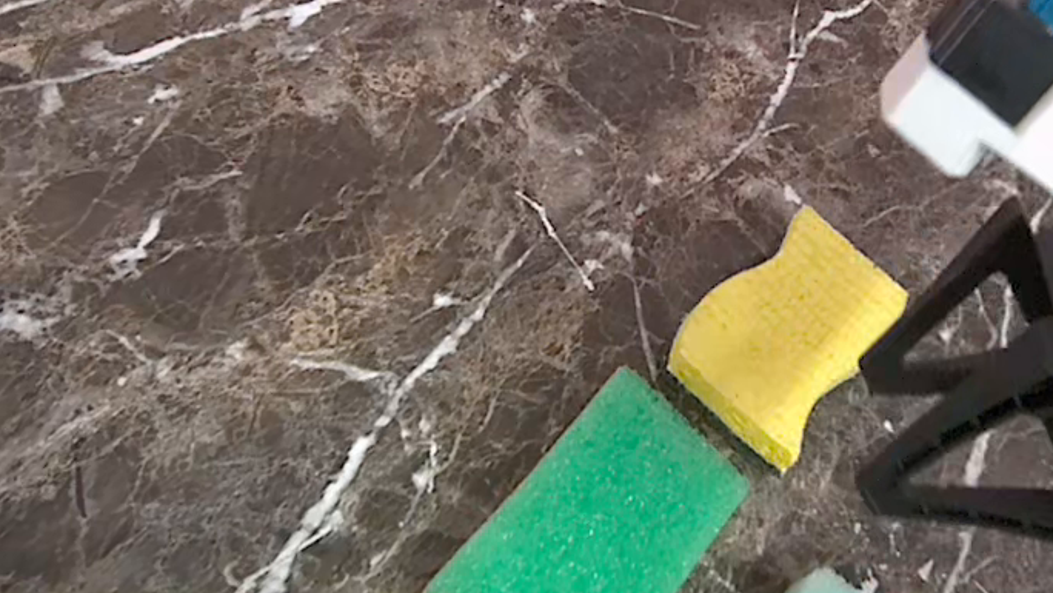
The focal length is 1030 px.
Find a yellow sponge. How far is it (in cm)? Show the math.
Position in the image: (775, 339)
Opposite edges: (726, 280), (842, 381)
Size in pixels = sqrt((842 - 726)^2 + (381 - 280)^2) = 154 px
True size: about 6.3 cm
Depth = focal length * true size / size in pixels = 1030 * 6.3 / 154 = 42.1 cm
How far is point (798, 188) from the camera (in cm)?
52.3
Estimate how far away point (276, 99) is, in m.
0.447
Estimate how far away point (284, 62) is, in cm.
45.8
